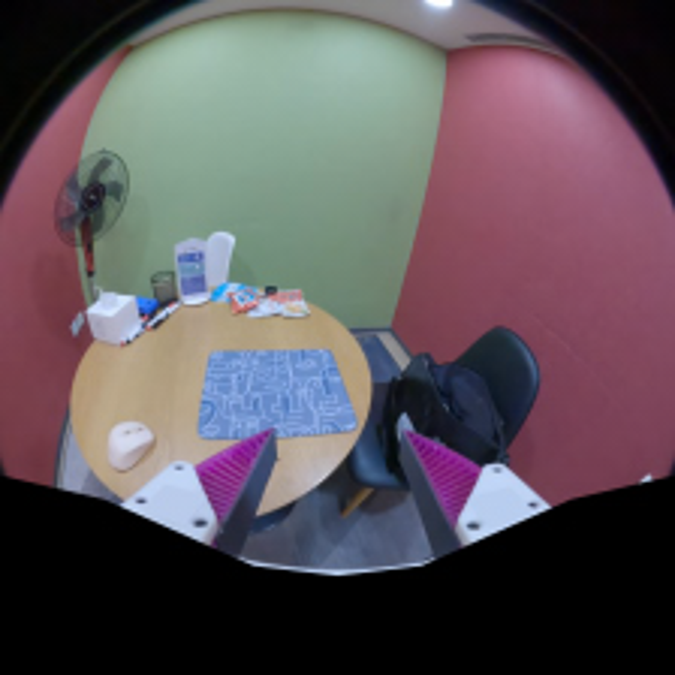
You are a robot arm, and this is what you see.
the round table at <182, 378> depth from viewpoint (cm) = 50.0
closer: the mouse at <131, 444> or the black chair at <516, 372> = mouse
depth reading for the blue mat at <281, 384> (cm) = 54.2
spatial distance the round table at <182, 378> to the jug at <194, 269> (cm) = 37.3
